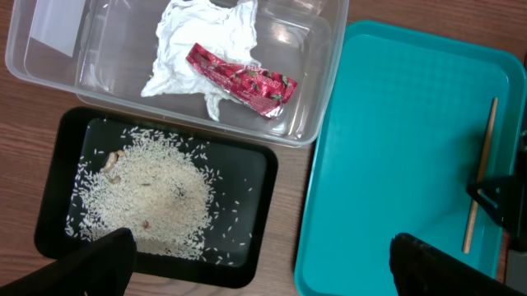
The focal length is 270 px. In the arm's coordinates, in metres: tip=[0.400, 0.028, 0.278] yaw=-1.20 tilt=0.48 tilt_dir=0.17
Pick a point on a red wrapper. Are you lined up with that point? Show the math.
Red wrapper: pixel (264, 89)
Where the gripper would land: (242, 175)
Error right in the image ≈ 0.025 m
Error up in the image ≈ 0.112 m
Image right, in the arm's axes = (cos(yaw), sin(yaw)) = (cos(-1.20), sin(-1.20)) = (0.362, -0.932)
Image up, in the arm's axes = (-sin(yaw), cos(yaw)) = (0.932, 0.362)
Move = error right × image right + error up × image up = 0.025 × (0.362, -0.932) + 0.112 × (0.932, 0.362) = (0.113, 0.017) m
Goal = tip + move = (0.400, 0.028) + (0.113, 0.017) = (0.513, 0.045) m
Distance to move = √(0.113² + 0.017²) = 0.114 m
Lined up (within 0.02 m)? 0.114 ≥ 0.02, so no
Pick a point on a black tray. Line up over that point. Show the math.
Black tray: pixel (90, 128)
Where the gripper would land: (242, 175)
Error right in the image ≈ -0.203 m
Error up in the image ≈ 0.062 m
Image right, in the arm's axes = (cos(yaw), sin(yaw)) = (cos(-1.20), sin(-1.20)) = (0.362, -0.932)
Image up, in the arm's axes = (-sin(yaw), cos(yaw)) = (0.932, 0.362)
Move = error right × image right + error up × image up = -0.203 × (0.362, -0.932) + 0.062 × (0.932, 0.362) = (-0.016, 0.212) m
Goal = tip + move = (0.400, 0.028) + (-0.016, 0.212) = (0.384, 0.240) m
Distance to move = √((-0.016)² + 0.212²) = 0.213 m
Lined up before moving (within 0.02 m)? 0.213 ≥ 0.02, so no
